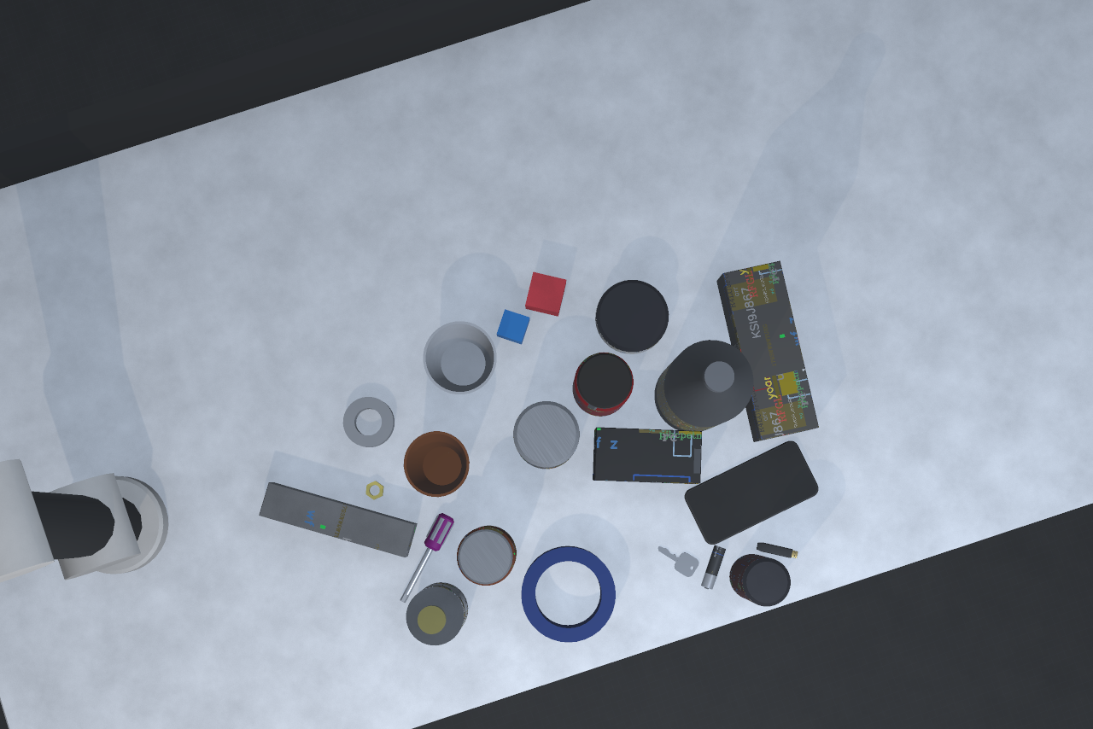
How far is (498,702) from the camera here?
2.817 meters

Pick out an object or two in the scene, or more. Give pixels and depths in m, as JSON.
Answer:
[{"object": "bottle", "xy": [704, 387], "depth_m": 1.683}]

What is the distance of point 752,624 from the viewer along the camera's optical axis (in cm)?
282.9

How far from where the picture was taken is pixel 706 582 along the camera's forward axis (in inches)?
76.27

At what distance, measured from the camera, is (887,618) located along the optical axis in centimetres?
283.0

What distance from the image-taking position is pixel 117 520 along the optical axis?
1797mm

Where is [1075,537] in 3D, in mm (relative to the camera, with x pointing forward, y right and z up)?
(2842, 901, -295)

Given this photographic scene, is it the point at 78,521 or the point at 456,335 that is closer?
the point at 78,521

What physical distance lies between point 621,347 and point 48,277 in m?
0.684

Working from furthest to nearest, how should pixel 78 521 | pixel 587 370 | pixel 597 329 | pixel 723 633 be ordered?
pixel 723 633 → pixel 597 329 → pixel 587 370 → pixel 78 521

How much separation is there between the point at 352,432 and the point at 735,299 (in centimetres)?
47.0

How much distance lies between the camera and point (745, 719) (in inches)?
110.86

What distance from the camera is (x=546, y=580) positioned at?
195.1 centimetres

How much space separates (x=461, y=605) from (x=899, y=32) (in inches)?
33.85

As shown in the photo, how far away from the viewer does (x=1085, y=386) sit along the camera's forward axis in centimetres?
197.1

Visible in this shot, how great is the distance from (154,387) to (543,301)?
18.51 inches

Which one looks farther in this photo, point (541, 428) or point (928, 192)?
point (928, 192)

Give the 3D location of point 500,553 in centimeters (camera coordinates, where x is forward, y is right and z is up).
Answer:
(182.8, -5.0, -20.7)
